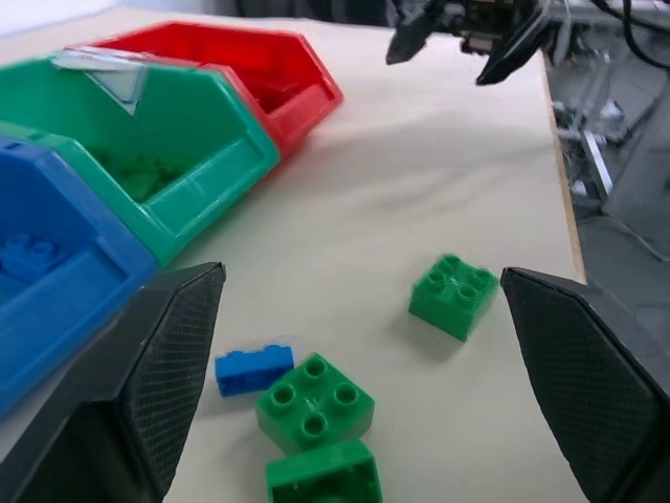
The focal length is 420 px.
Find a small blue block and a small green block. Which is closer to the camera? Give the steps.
Small blue block: pixel (243, 372), depth: about 16.7 cm
Small green block: pixel (333, 474), depth: about 12.4 cm
Depths: 12.4 < 16.7
Answer: small green block
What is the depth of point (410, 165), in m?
0.323
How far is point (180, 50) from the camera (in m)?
0.397
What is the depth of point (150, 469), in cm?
6.2
